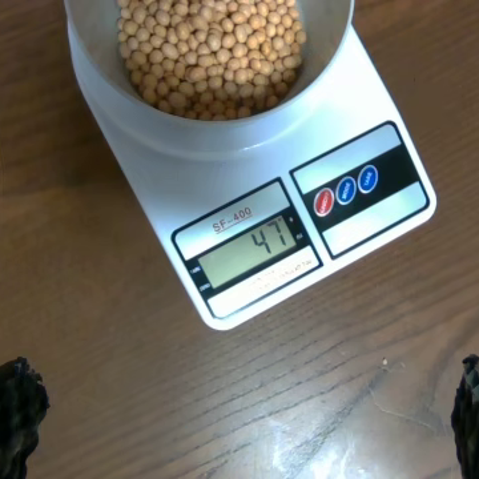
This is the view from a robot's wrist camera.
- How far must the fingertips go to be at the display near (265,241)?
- roughly 14.7 centimeters
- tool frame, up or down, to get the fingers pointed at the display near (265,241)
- down
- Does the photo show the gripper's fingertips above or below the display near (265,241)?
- below
